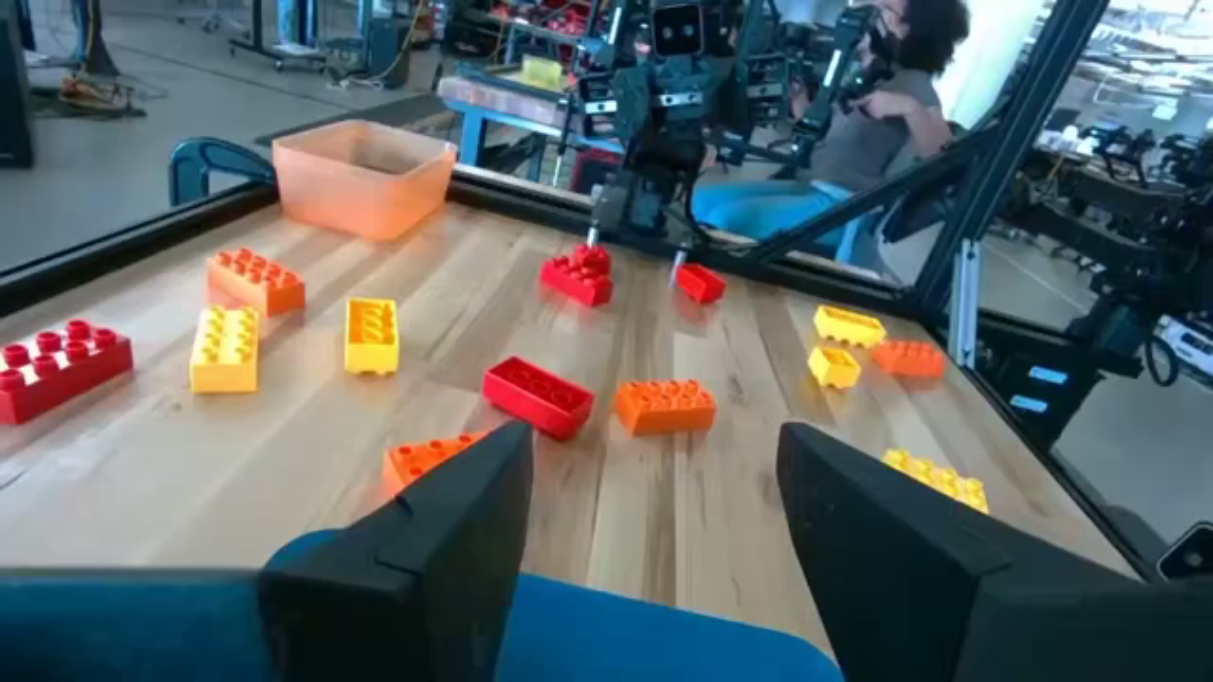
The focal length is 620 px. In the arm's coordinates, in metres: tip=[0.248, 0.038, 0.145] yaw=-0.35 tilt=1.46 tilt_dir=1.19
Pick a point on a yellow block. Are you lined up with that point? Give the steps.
Yellow block: at (224, 341)
Where the gripper would land, going straight down: below the picture
Error right in the picture ~ -0.207 m
Error up in the picture ~ 0.226 m
Picture right, in the arm's axes = (cos(yaw), sin(yaw)) = (cos(-0.35), sin(-0.35)) = (0.939, -0.343)
Picture up, in the arm's axes = (-sin(yaw), cos(yaw)) = (0.343, 0.939)
Move = error right * picture right + error up * picture up = -0.207 * (0.939, -0.343) + 0.226 * (0.343, 0.939) = (-0.117, 0.283) m
New position = tip + move = (0.248, 0.038) + (-0.117, 0.283) = (0.131, 0.321) m
Distance to move = sqrt((-0.117)**2 + 0.283**2) = 0.306 m
Lined up (within 0.02 m)? 0.306 >= 0.02, so no
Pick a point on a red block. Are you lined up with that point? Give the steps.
Red block: at (78, 357)
Where the gripper would land, going straight down: below the picture
Error right in the picture ~ -0.261 m
Error up in the picture ~ 0.189 m
Picture right, in the arm's axes = (cos(yaw), sin(yaw)) = (cos(-0.35), sin(-0.35)) = (0.939, -0.343)
Picture up, in the arm's axes = (-sin(yaw), cos(yaw)) = (0.343, 0.939)
Move = error right * picture right + error up * picture up = -0.261 * (0.939, -0.343) + 0.189 * (0.343, 0.939) = (-0.180, 0.267) m
New position = tip + move = (0.248, 0.038) + (-0.180, 0.267) = (0.068, 0.305) m
Distance to move = sqrt((-0.180)**2 + 0.267**2) = 0.322 m
Lined up (within 0.02 m)? 0.322 >= 0.02, so no
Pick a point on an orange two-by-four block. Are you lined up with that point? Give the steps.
Orange two-by-four block: at (658, 406)
Where the gripper would land, going straight down: below the picture
Error right in the picture ~ 0.054 m
Error up in the picture ~ 0.254 m
Picture right, in the arm's axes = (cos(yaw), sin(yaw)) = (cos(-0.35), sin(-0.35)) = (0.939, -0.343)
Picture up, in the arm's axes = (-sin(yaw), cos(yaw)) = (0.343, 0.939)
Move = error right * picture right + error up * picture up = 0.054 * (0.939, -0.343) + 0.254 * (0.343, 0.939) = (0.138, 0.220) m
New position = tip + move = (0.248, 0.038) + (0.138, 0.220) = (0.386, 0.258) m
Distance to move = sqrt(0.138**2 + 0.220**2) = 0.260 m
Lined up (within 0.02 m)? 0.260 >= 0.02, so no
